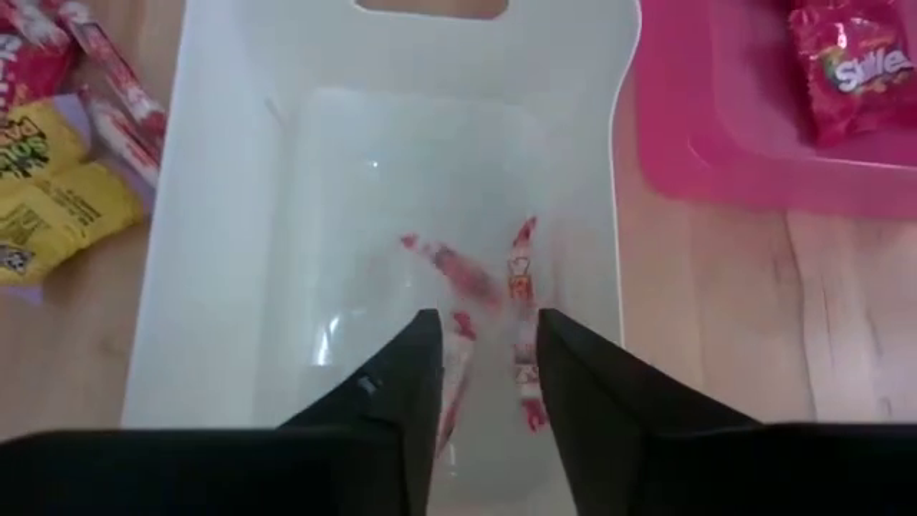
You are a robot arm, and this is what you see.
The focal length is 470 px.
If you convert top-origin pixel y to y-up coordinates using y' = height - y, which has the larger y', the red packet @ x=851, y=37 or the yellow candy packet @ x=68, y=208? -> the red packet
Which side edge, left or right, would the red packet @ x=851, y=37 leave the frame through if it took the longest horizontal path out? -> left
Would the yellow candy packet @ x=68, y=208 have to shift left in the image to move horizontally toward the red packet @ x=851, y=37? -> no
